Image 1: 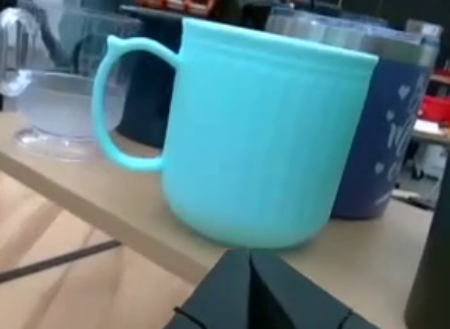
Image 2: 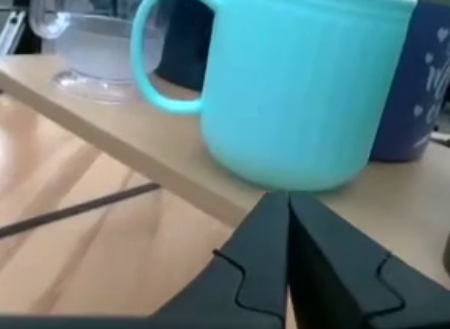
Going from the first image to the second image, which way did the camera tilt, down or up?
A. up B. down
B
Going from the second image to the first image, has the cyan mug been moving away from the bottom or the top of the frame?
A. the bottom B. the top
B
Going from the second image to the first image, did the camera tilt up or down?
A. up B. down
A
